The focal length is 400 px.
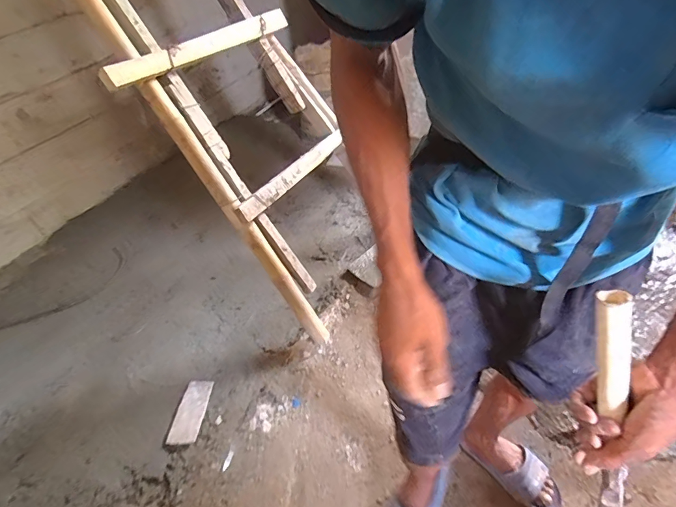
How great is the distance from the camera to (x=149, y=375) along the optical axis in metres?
1.336

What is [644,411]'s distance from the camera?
38.4 cm

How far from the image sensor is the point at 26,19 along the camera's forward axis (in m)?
1.683

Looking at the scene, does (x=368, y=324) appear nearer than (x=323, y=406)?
No

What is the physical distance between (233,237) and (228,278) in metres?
0.271

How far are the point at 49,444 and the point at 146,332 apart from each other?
43.3 centimetres

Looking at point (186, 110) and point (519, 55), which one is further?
point (186, 110)

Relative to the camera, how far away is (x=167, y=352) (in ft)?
4.616

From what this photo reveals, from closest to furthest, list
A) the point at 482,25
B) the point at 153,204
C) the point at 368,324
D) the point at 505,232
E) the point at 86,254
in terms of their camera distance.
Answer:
1. the point at 482,25
2. the point at 505,232
3. the point at 368,324
4. the point at 86,254
5. the point at 153,204

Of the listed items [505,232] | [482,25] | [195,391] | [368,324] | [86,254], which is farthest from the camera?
[86,254]

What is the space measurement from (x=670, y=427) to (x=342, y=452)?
0.888 metres

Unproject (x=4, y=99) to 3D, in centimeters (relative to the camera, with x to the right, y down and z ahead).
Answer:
(-142.7, -65.8, 169.7)

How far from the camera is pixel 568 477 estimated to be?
3.410ft

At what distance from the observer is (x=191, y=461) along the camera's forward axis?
3.668 feet

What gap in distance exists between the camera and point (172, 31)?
7.804 ft

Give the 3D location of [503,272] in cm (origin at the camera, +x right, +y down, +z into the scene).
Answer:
(19.8, 2.2, 47.6)

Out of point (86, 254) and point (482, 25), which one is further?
point (86, 254)

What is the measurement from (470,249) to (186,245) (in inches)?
64.21

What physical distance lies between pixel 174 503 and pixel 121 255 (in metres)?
1.183

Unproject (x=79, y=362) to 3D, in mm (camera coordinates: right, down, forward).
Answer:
(-924, 388, 1420)

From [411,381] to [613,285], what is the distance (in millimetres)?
310

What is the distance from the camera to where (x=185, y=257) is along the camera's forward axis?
1.790m

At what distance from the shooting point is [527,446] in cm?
110.4
